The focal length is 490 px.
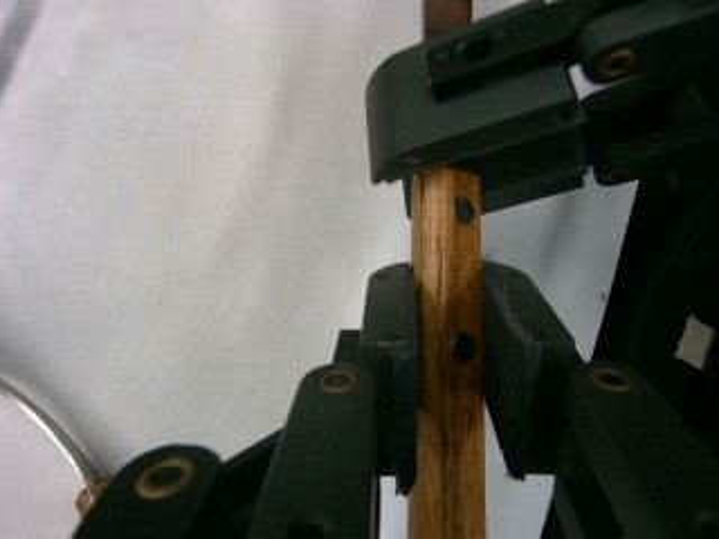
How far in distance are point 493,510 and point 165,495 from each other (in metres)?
0.135

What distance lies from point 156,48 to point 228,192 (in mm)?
56

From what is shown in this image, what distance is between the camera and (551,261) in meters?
0.167

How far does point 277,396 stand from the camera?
0.161 m

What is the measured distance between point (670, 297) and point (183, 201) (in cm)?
21.7

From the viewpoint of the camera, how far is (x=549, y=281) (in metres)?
0.166

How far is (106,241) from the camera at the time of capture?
0.544 feet

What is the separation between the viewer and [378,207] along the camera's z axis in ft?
0.552

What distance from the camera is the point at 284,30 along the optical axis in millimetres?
175

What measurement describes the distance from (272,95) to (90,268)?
0.083 m

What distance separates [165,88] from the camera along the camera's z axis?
0.172m

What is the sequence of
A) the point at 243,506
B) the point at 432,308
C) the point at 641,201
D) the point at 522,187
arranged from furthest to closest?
1. the point at 641,201
2. the point at 522,187
3. the point at 432,308
4. the point at 243,506

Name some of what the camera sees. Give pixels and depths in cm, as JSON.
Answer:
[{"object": "wooden handle", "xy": [446, 257], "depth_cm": 8.0}]

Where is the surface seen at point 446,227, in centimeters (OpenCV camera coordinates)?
(1.5, -0.7, 8.1)

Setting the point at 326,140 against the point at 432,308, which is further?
the point at 326,140

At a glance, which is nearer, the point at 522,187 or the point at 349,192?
the point at 522,187

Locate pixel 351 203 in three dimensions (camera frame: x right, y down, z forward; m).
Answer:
(-0.002, -0.023, 0.168)

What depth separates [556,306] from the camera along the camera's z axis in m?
0.165
